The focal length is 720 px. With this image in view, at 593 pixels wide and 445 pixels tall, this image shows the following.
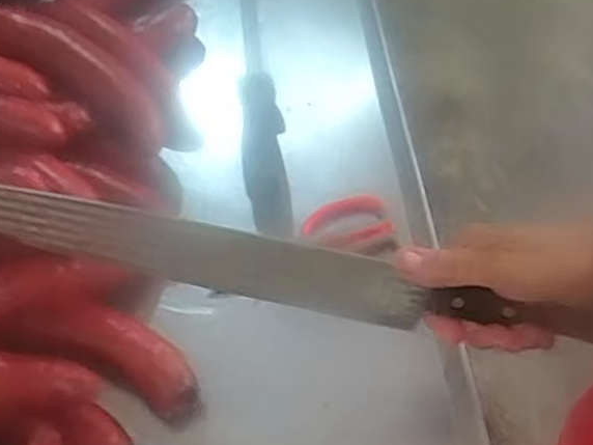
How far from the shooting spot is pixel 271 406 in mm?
557

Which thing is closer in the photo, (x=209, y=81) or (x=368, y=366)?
(x=368, y=366)

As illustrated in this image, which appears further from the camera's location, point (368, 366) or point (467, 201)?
point (467, 201)

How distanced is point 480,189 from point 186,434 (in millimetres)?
1548

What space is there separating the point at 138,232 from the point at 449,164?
1.629m

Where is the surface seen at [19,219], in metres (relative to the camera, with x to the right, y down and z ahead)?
(-0.142, -0.002, 0.391)

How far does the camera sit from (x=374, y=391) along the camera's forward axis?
565mm

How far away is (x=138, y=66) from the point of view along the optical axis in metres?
0.686

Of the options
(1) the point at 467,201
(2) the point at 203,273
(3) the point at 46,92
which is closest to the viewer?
(2) the point at 203,273

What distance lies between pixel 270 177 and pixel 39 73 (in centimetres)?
20.4

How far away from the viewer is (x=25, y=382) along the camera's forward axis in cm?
46.7

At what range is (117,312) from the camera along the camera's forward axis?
52.8 cm

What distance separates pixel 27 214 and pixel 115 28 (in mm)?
323

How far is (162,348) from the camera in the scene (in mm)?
500

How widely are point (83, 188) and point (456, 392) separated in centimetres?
32.8

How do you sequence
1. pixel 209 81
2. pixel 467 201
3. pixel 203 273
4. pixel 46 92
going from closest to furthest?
pixel 203 273
pixel 46 92
pixel 209 81
pixel 467 201

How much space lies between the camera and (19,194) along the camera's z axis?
1.267ft

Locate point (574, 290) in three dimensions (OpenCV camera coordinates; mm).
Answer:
(156, 38, 393)

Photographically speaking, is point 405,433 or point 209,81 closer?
point 405,433

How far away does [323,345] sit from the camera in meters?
0.561

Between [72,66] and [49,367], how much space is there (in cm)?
28.2

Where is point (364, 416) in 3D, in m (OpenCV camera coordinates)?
(0.054, 0.152, 0.563)

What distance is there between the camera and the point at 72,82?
0.644 m
